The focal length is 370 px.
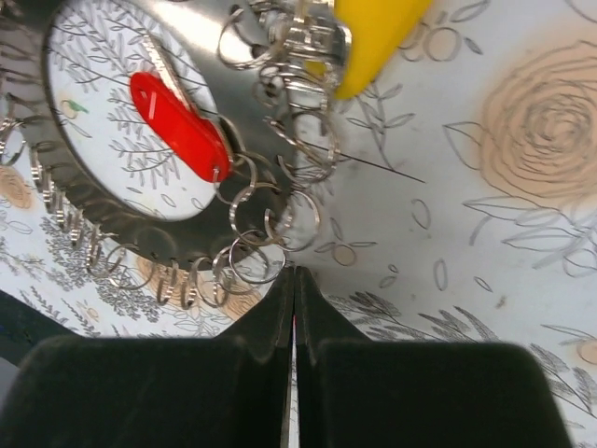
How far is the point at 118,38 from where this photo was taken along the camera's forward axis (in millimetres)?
129

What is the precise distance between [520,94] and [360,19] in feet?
0.15

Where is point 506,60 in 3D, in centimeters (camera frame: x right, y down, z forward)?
(5.2, -4.2, 9.0)

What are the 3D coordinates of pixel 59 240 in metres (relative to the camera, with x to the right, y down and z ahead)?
(-0.139, 0.007, 0.211)

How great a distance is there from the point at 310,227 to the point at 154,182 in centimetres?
7.2

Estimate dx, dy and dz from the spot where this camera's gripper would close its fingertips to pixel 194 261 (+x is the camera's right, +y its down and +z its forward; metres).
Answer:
(-0.047, -0.003, 0.022)

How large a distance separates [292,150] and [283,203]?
0.02 m

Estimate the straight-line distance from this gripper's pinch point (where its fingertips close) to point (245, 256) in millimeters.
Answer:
23

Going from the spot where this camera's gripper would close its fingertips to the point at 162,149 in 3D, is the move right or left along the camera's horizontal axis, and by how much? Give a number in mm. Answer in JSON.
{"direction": "left", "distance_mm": 53}

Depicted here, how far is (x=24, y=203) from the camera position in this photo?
205 millimetres

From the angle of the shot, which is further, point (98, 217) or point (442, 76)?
point (98, 217)

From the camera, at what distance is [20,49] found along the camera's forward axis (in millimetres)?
148

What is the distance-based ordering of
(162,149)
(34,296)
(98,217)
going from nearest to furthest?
(162,149), (98,217), (34,296)

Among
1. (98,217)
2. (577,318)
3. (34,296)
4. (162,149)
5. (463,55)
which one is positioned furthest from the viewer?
(34,296)

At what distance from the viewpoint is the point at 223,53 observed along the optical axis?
117 millimetres

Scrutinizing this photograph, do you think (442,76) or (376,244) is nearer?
(442,76)

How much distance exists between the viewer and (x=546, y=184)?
0.10 m

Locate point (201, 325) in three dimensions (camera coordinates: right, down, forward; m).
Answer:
(-0.053, 0.053, 0.198)

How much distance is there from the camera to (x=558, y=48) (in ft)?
0.28

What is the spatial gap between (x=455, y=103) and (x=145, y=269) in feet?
0.54

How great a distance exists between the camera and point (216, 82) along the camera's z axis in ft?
0.40

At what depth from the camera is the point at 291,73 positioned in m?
0.11

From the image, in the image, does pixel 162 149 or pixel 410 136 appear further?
pixel 162 149

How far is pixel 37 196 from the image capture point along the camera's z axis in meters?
0.20

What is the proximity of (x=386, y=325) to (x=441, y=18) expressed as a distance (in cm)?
10.8

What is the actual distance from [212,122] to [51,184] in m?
0.11

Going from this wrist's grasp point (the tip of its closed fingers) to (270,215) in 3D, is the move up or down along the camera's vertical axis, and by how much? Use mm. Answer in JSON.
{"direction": "up", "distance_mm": 24}
